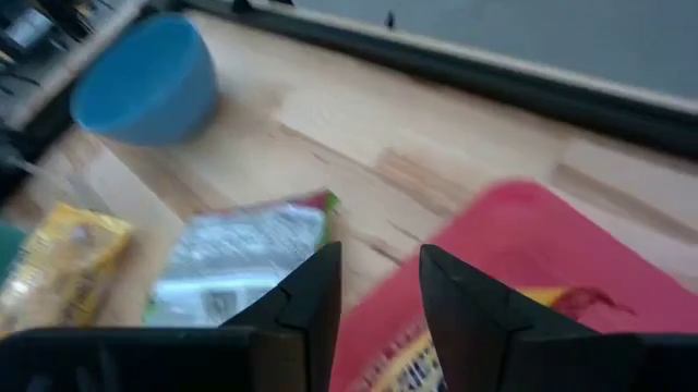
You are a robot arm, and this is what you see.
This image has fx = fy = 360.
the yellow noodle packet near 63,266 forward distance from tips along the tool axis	16.7 cm
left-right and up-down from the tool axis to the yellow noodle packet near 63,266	left by 25.7 cm; down by 10.6 cm
